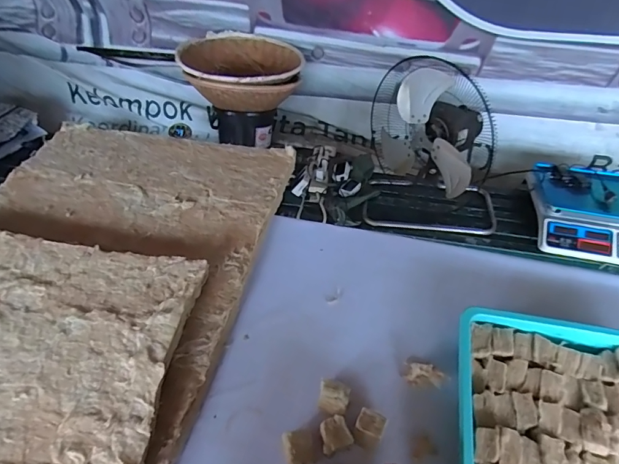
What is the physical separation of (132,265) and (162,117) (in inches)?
53.25

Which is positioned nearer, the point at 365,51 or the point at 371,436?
the point at 371,436

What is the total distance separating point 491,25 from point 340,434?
133.3 centimetres

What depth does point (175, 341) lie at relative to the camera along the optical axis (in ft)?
1.780

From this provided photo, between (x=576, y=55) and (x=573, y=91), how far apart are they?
0.116 metres

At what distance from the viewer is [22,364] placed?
529 mm

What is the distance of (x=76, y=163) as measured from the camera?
83.1 cm

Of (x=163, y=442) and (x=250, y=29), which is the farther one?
(x=250, y=29)

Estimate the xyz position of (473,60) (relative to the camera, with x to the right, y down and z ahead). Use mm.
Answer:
(568, -594, 1348)

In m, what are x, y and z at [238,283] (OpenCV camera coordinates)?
(-0.110, 0.080, 0.616)

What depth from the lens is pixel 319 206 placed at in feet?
4.299

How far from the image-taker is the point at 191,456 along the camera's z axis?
1.656ft

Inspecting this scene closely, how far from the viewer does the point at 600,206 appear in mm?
1186

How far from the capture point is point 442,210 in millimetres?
1325

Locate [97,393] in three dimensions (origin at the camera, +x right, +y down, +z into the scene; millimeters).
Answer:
(-266, 203, 499)

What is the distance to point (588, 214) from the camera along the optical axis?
3.757 feet

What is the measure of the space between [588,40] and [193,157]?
1269mm

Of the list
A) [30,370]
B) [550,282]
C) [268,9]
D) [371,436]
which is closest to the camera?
[371,436]

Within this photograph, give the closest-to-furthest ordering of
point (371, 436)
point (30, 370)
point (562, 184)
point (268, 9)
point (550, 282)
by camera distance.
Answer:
point (371, 436) → point (30, 370) → point (550, 282) → point (562, 184) → point (268, 9)

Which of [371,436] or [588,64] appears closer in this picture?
[371,436]

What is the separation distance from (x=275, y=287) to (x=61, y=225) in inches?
16.01

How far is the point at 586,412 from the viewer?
1.546 ft

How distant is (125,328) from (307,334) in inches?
10.11
